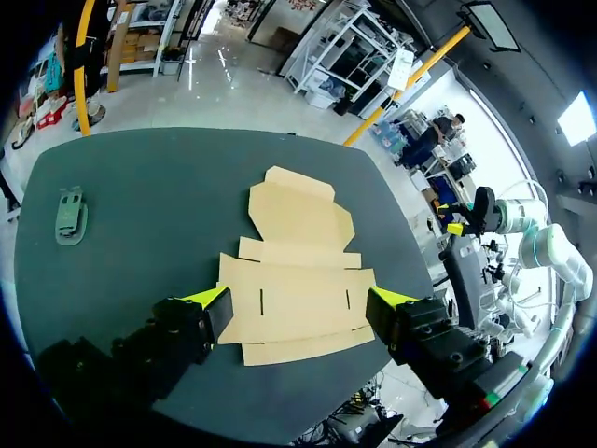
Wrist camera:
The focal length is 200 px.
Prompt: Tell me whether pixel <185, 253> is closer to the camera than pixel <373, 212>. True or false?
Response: true

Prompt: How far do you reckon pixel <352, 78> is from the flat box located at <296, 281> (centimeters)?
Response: 357.0cm

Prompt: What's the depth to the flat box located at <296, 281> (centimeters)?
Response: 34.5cm

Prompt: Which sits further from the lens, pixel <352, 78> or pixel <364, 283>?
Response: pixel <352, 78>

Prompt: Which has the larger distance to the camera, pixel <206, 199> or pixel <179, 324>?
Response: pixel <206, 199>

